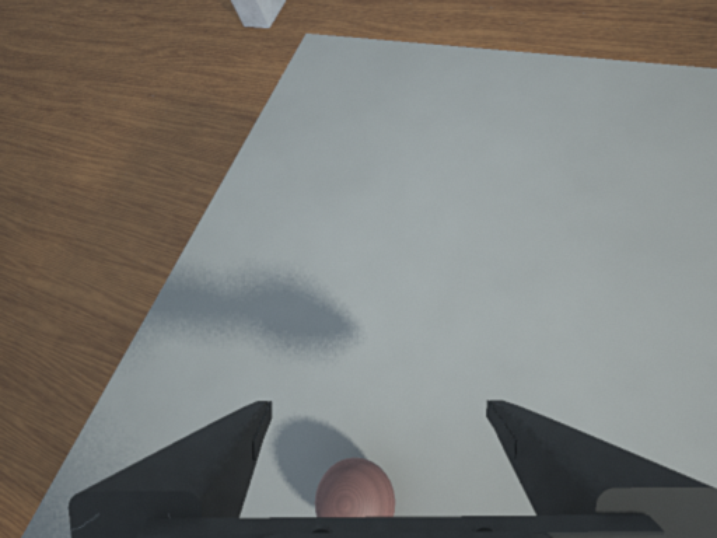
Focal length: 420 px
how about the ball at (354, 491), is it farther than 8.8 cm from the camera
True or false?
True
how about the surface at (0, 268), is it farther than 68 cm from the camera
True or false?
True
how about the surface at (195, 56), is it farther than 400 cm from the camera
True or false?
False
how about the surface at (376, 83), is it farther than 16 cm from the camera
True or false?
True
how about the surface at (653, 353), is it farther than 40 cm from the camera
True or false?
False
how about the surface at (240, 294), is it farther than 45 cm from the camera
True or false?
False
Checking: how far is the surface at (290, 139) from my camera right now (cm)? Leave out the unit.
34.1
